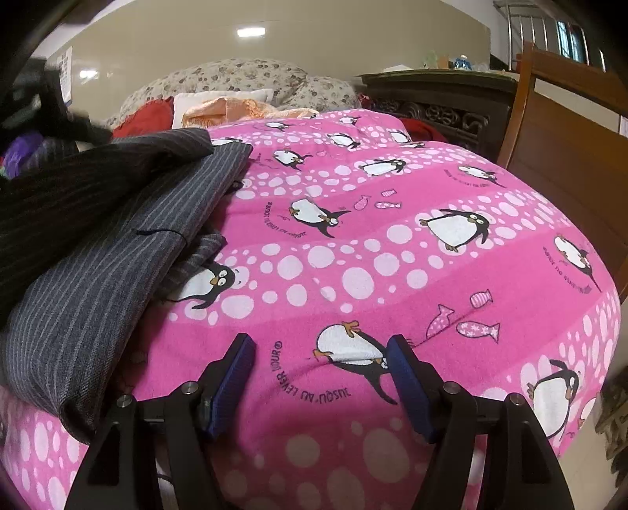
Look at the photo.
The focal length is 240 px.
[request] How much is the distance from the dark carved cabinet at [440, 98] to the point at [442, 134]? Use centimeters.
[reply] 13.2
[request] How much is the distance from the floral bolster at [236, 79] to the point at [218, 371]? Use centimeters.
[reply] 108.5
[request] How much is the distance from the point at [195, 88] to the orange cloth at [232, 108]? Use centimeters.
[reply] 36.6
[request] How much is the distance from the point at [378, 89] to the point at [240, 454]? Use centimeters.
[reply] 132.3
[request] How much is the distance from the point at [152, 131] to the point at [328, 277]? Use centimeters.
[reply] 97.9
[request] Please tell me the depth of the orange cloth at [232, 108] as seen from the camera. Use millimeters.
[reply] 580
